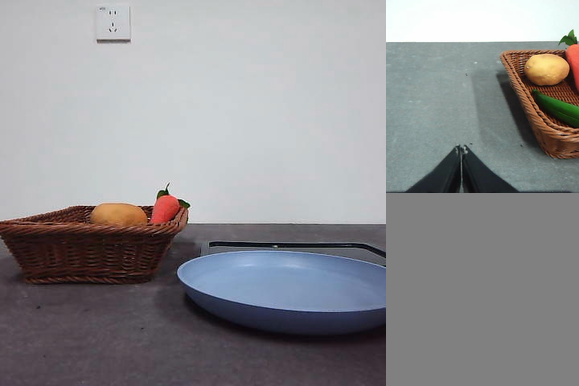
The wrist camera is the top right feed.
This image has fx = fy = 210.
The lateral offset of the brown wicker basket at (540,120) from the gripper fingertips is 0.096 m right.
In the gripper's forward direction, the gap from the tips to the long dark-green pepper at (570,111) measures 0.175 m.
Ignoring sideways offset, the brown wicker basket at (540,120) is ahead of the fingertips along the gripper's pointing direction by 0.118 m.
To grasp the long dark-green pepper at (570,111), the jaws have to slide right.
